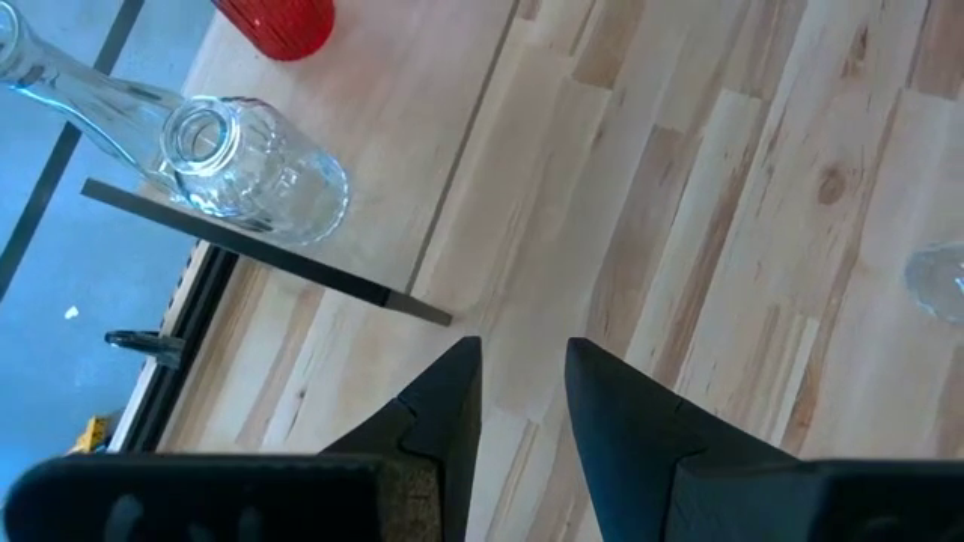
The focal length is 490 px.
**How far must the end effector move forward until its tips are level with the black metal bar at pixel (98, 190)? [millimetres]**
182mm

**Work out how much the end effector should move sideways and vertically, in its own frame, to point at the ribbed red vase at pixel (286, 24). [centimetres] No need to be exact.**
Left: 13cm and up: 10cm

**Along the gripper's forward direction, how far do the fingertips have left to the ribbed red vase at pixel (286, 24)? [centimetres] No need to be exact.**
23cm

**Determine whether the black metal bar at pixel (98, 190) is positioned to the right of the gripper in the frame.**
No

